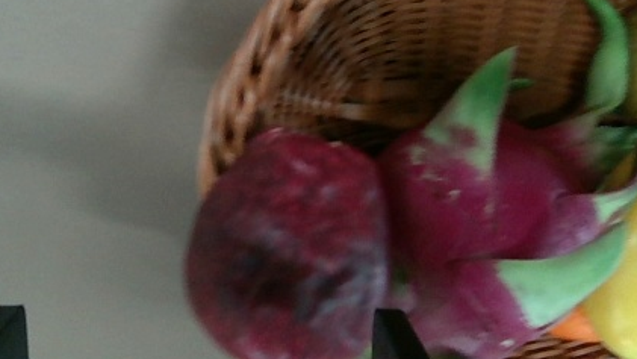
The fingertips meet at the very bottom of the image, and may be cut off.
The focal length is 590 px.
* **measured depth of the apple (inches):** 7.0
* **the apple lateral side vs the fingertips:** right
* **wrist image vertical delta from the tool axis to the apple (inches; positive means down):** -0.8
